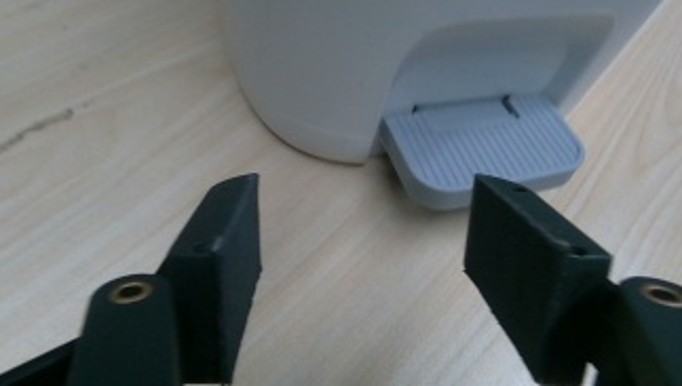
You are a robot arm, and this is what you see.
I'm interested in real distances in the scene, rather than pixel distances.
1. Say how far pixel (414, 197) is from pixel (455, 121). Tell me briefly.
I'd say 0.034 metres.
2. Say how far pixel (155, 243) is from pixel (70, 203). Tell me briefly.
I'd say 0.038 metres.
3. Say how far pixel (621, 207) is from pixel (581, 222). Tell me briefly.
I'd say 0.022 metres.
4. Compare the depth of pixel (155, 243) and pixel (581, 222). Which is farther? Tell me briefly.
Pixel (581, 222) is the more distant one.
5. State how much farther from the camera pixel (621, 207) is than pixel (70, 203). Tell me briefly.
Roughly 0.027 metres farther from the camera.
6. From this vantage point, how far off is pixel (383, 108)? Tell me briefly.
About 0.164 metres.
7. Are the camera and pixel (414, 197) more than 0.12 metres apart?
yes
